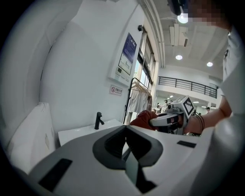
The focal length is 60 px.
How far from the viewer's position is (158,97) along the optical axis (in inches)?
209.88

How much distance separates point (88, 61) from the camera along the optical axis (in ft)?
1.362

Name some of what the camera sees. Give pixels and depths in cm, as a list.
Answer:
- clothes rack [137,95]: 132.4 cm

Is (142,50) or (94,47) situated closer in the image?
(94,47)

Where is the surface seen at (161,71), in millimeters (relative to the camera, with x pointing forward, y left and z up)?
(4631, -3567, 2450)

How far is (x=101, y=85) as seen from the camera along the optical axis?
0.596m

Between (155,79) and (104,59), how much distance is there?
4404 millimetres

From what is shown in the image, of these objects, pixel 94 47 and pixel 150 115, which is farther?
pixel 94 47

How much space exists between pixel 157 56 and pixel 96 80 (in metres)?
4.913

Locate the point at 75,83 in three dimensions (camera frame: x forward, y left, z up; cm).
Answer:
(37.2, 38.7, 11.1)

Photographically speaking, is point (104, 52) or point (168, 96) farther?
point (168, 96)

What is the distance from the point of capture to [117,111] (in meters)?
0.892

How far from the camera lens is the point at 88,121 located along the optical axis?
520 mm

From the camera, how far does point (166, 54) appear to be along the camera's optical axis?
3395 mm

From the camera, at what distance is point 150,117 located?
0.191 meters

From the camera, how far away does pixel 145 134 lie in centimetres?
6.7

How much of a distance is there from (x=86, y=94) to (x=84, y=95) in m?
0.031

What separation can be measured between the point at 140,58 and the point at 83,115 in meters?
2.201
